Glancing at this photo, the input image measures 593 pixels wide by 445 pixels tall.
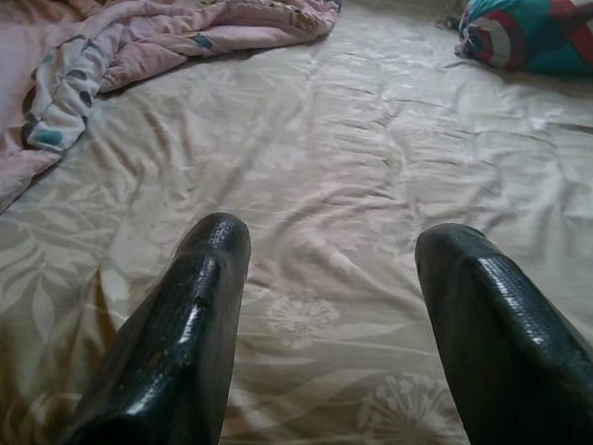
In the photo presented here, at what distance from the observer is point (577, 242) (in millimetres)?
466

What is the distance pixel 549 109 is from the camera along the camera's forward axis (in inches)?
31.43

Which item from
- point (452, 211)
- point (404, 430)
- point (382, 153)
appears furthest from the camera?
point (382, 153)

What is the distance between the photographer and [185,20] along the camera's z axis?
75.4 cm

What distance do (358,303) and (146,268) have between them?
19.2cm

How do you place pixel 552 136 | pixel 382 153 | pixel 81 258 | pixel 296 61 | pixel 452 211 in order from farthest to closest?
pixel 296 61 → pixel 552 136 → pixel 382 153 → pixel 452 211 → pixel 81 258

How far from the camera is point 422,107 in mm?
728

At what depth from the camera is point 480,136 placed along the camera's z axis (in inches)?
26.26

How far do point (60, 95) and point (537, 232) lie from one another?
61.2 cm

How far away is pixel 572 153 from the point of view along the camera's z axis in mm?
664

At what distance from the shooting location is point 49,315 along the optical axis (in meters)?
0.314

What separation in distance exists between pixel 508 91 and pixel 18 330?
0.937m

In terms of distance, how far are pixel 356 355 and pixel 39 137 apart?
16.42 inches

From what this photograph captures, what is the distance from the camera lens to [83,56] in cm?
54.2

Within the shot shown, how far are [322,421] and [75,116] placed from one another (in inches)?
17.79

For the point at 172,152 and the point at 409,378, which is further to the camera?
the point at 172,152

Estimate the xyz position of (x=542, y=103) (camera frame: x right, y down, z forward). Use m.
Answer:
(0.521, -0.252, 0.821)

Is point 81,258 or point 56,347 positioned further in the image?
point 81,258

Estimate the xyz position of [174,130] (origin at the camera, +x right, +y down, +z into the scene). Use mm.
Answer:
(-168, -126, 542)

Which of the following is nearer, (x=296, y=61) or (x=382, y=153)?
(x=382, y=153)

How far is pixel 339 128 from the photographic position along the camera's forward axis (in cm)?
61.7

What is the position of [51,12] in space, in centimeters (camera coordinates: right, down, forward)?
(-48.2, -41.4, 77.7)

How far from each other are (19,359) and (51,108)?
1.034 ft
